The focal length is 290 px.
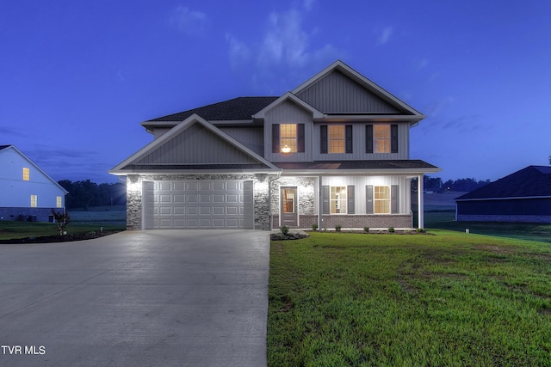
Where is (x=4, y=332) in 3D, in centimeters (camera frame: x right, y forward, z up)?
(-356, 376, -196)

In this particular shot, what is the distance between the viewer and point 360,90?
17.2 metres

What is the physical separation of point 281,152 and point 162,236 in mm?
7763

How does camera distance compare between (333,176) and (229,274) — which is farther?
(333,176)

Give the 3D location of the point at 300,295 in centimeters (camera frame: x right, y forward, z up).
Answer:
(44, 495, -194)

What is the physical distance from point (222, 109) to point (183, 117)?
8.26 feet

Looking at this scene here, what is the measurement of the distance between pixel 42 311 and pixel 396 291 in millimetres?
5826

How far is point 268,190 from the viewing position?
1405 centimetres

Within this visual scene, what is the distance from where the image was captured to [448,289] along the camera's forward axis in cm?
539

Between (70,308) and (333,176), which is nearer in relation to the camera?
(70,308)

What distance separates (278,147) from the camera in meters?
16.3

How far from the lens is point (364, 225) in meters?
15.9

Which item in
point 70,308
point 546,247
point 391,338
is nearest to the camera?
point 391,338

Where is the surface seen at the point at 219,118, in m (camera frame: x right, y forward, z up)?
(-3.40, 17.23, 3.95)

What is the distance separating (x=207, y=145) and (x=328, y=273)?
9961 mm

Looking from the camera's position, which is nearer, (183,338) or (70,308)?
(183,338)

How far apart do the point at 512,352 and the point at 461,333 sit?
504 mm

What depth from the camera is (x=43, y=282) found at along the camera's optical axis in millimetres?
5918

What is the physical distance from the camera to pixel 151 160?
14297 mm

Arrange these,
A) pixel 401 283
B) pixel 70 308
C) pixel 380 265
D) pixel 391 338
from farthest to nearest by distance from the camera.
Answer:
pixel 380 265, pixel 401 283, pixel 70 308, pixel 391 338

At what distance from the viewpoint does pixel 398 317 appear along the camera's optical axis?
4062 mm

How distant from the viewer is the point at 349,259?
26.2 feet

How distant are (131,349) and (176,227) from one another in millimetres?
11558
